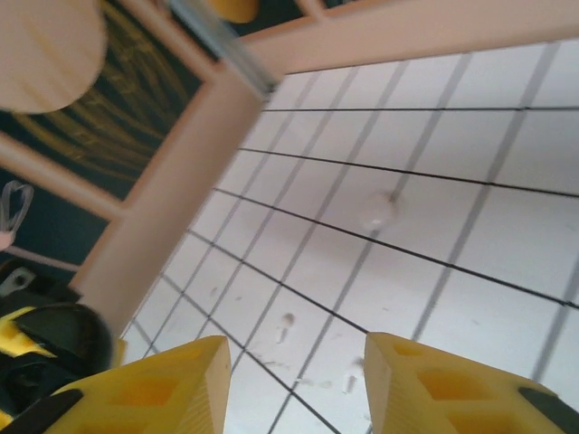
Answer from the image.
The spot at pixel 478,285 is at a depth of 33.8 cm.
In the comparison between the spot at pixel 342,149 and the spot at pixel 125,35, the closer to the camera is the spot at pixel 342,149.
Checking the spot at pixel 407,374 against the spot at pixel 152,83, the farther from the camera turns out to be the spot at pixel 152,83.
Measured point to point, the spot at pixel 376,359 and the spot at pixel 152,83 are 74.7 cm apart.
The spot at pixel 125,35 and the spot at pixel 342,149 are 45.8 cm apart.
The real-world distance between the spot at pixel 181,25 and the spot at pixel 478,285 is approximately 70.6 cm.
